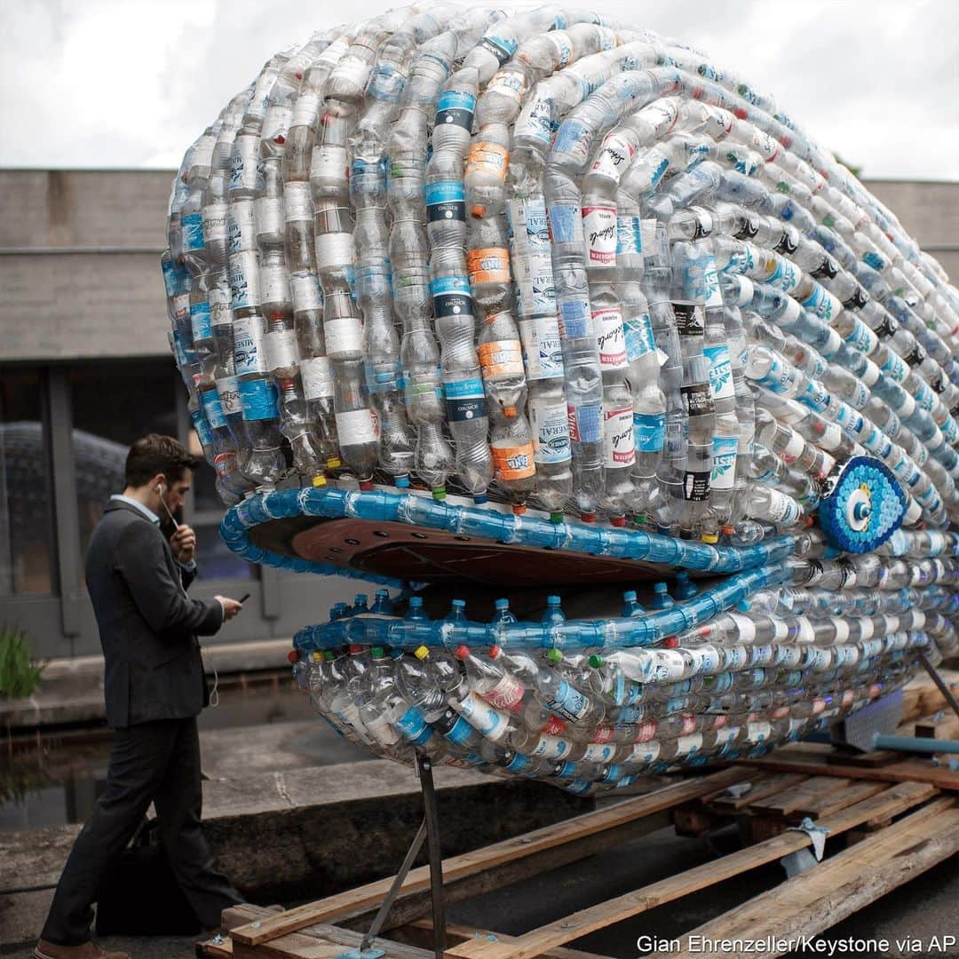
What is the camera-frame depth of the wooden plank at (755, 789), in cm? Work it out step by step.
Edge pixels: (711, 807), (792, 774)
Physical size across the line of sight ≈ 34.6 cm
Size in pixels = √((792 − 711)² + (807 − 774)²) = 87 px
Focal length ≈ 1140 px
Distance = focal length × physical size / size in pixels = 1140 × 34.6 / 87 = 453.4 cm
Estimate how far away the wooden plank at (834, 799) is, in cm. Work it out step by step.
Edge pixels: (795, 817), (876, 783)
Physical size across the line of sight ≈ 32.8 cm
Size in pixels = √((876 − 795)² + (817 − 783)²) = 88 px
Distance = focal length × physical size / size in pixels = 1140 × 32.8 / 88 = 424.9 cm
